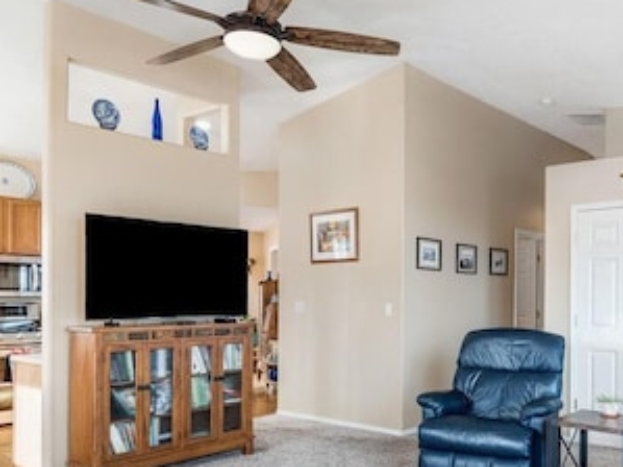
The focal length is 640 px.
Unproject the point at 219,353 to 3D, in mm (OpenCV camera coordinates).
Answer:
(-657, 902, 4908)

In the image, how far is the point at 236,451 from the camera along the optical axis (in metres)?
5.03

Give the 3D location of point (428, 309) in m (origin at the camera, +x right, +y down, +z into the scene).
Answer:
(1.07, 0.69, 5.77)

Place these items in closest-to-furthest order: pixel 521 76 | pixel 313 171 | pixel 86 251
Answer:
pixel 86 251
pixel 521 76
pixel 313 171

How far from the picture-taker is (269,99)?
21.1 feet

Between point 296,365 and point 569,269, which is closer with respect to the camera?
point 569,269

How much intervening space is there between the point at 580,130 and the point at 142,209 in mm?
4769

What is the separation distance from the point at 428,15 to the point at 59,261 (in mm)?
2979

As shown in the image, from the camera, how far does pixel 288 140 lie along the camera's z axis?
6877 mm

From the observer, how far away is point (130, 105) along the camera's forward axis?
18.1 ft

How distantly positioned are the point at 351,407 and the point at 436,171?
233 centimetres

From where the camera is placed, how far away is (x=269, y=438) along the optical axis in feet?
18.0

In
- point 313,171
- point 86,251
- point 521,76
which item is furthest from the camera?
point 313,171

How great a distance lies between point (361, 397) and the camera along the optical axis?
5.81 metres

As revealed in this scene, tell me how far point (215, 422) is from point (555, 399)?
2.49 meters

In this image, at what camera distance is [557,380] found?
3.98 meters

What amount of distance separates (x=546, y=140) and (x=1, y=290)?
6.06 metres

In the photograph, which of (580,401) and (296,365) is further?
(296,365)

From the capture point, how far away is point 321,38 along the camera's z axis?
367 cm

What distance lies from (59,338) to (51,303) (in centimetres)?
24

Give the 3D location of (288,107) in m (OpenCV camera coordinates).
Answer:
(-0.18, -1.21, 6.68)

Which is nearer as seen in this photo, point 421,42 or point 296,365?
point 421,42

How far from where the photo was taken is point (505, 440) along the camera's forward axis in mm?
3585
